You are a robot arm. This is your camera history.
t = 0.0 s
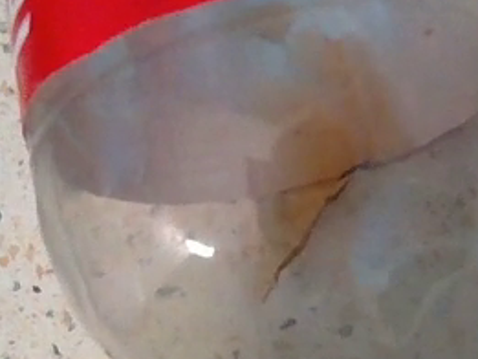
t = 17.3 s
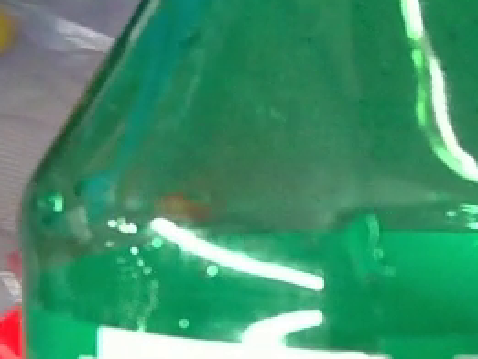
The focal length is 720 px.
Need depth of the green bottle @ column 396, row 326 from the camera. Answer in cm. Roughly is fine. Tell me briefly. Roughly 4 cm from the viewpoint.
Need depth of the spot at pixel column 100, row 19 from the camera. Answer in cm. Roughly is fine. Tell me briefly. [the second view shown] That's 29 cm.
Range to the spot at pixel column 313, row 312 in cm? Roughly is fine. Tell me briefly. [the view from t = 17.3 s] That's 4 cm.
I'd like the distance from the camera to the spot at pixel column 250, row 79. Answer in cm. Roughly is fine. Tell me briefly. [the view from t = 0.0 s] About 7 cm from the camera.
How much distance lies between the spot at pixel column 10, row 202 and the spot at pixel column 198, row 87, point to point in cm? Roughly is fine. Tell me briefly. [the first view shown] My estimate is 9 cm.
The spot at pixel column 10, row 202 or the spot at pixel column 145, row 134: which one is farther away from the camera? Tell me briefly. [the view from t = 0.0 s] Farther: the spot at pixel column 10, row 202
